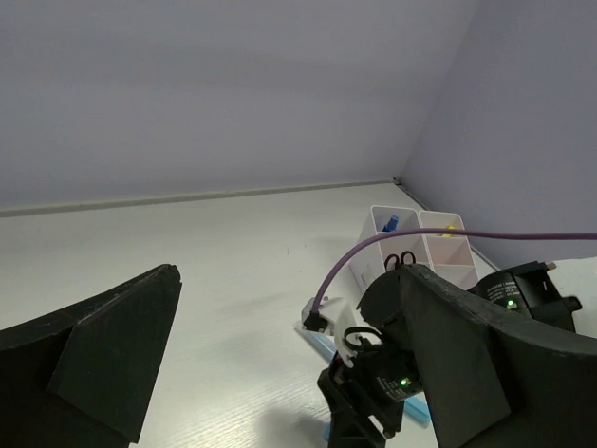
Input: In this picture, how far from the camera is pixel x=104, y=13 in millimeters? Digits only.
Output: 541
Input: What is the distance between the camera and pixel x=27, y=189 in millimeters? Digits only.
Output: 635
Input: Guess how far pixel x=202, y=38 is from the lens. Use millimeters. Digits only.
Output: 623
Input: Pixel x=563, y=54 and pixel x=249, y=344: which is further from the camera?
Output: pixel x=563, y=54
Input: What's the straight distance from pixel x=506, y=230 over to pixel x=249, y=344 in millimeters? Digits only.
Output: 663
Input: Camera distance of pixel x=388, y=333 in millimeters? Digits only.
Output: 312
